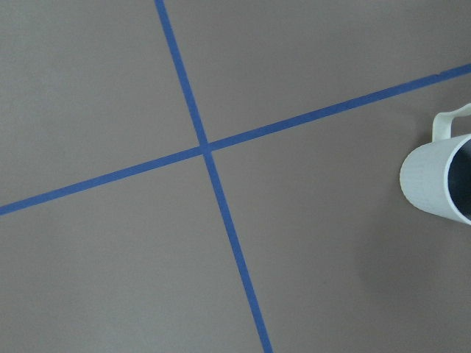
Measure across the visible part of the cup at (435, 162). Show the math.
True span ≈ 10.4 cm
Opposite edges: (435, 117), (435, 214)
Apparent span = 214 - 117 = 97 px
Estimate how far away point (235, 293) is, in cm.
38.9
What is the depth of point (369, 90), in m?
0.377
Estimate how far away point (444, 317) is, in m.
0.378
